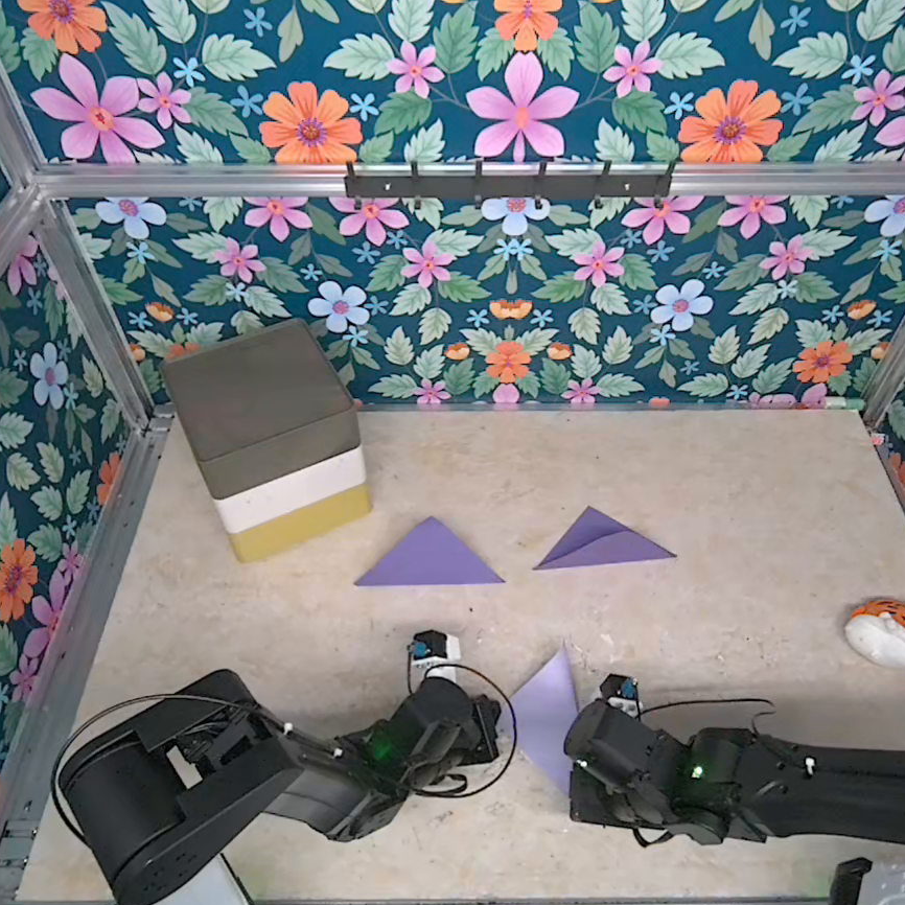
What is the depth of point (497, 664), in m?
0.955
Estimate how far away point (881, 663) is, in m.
0.924
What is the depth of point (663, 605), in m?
1.019
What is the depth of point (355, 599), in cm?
101.4
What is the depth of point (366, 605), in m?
1.006
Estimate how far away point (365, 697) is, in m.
0.930
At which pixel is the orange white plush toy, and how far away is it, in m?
(887, 631), 0.908 m
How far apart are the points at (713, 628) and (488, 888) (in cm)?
42.2
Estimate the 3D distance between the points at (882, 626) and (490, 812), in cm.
51.2
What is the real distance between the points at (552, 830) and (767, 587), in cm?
43.8
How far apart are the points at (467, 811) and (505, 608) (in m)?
0.258
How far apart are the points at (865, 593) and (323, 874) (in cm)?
76.5
